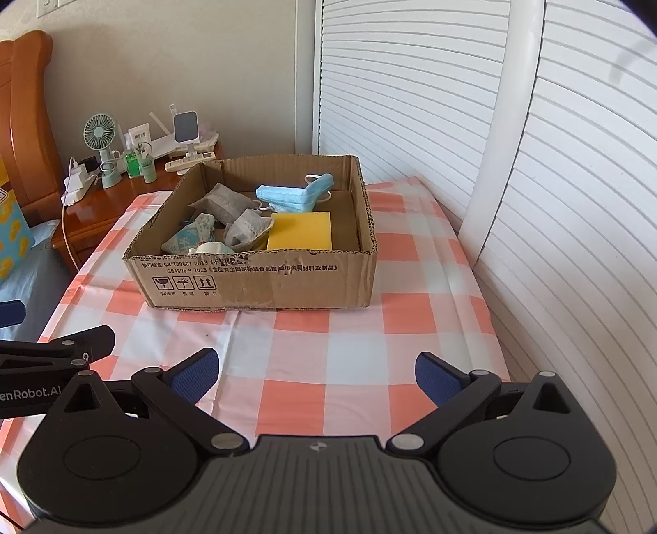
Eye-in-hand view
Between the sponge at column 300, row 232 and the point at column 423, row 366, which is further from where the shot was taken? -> the sponge at column 300, row 232
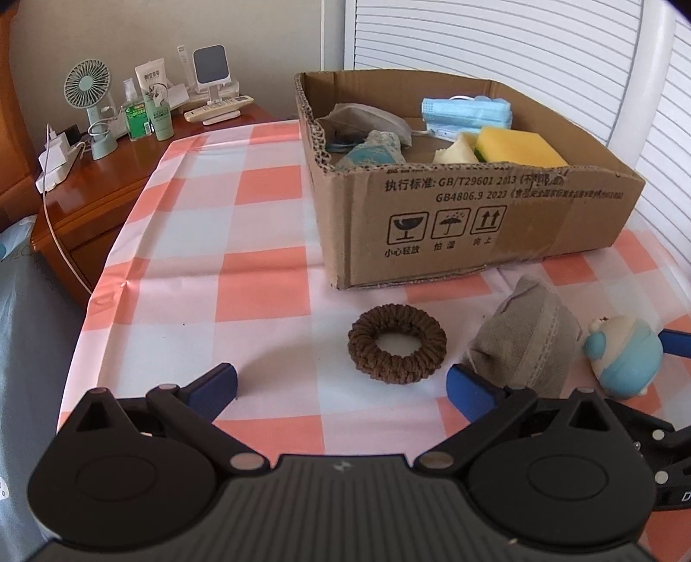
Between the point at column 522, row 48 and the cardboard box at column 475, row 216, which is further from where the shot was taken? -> the point at column 522, row 48
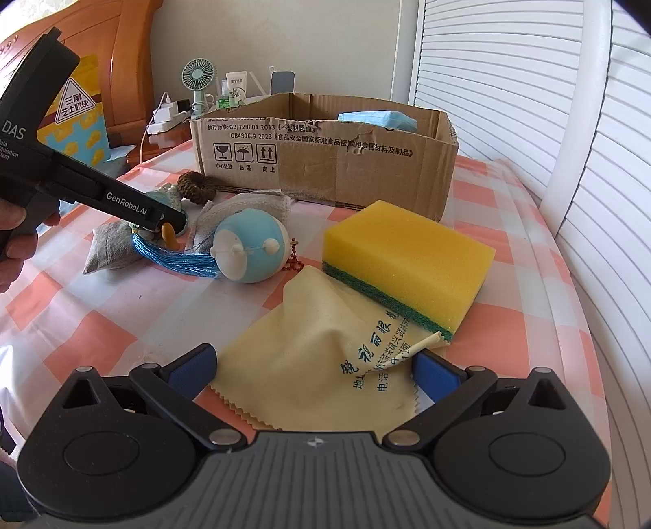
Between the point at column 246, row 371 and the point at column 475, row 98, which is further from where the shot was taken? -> the point at column 475, row 98
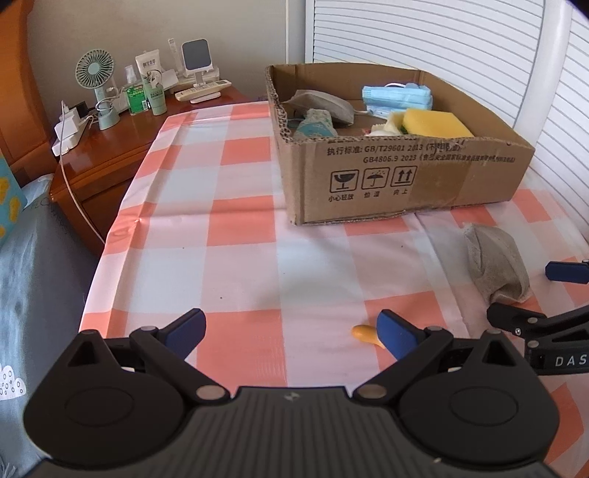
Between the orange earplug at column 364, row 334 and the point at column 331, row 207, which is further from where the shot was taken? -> the point at column 331, row 207
